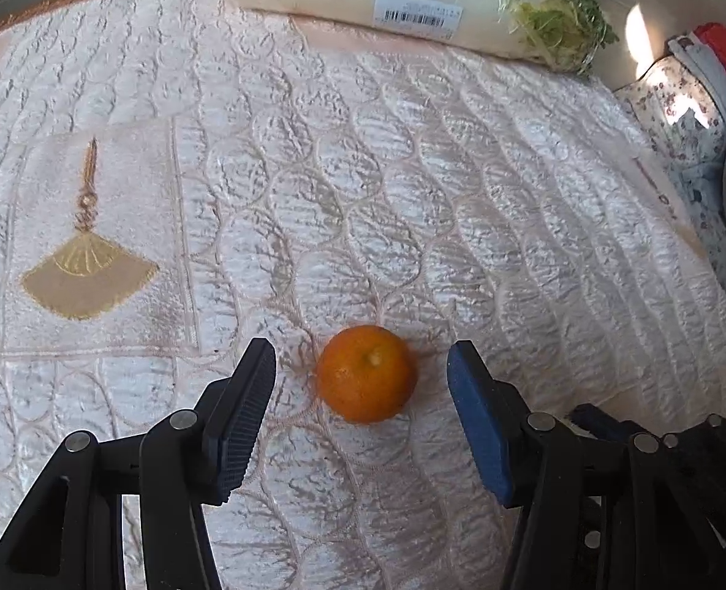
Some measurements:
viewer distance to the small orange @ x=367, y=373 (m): 0.118
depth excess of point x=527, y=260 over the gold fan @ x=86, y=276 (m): 0.044
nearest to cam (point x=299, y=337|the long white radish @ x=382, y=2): point x=299, y=337
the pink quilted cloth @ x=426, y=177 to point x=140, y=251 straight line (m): 0.142
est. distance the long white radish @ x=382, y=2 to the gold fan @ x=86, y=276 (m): 0.240
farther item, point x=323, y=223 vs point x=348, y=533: point x=323, y=223
